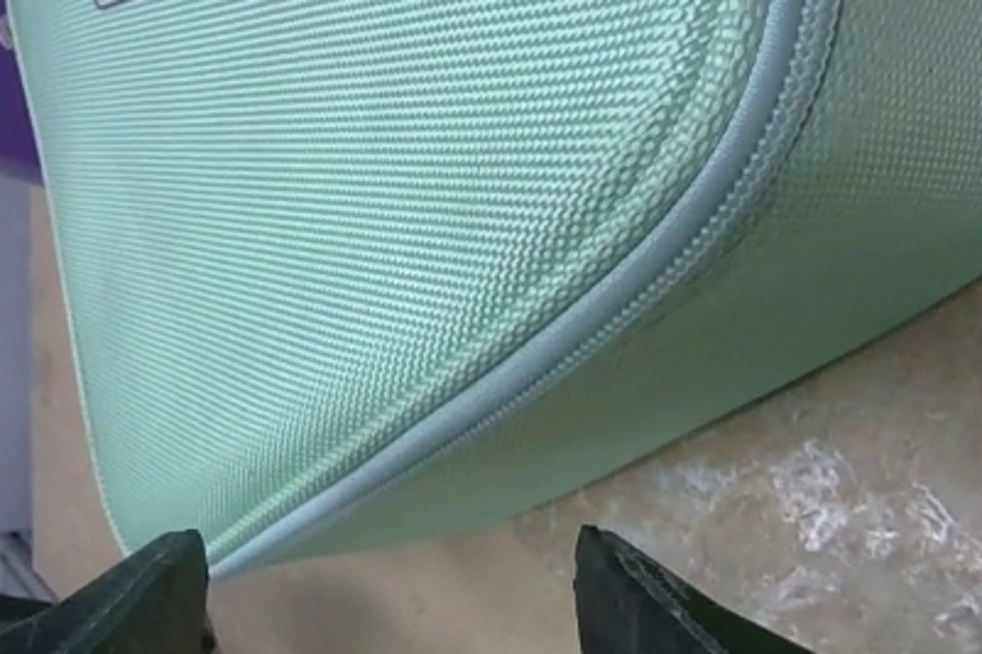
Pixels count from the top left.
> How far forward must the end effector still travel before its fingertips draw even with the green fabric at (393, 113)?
It's 42 mm.
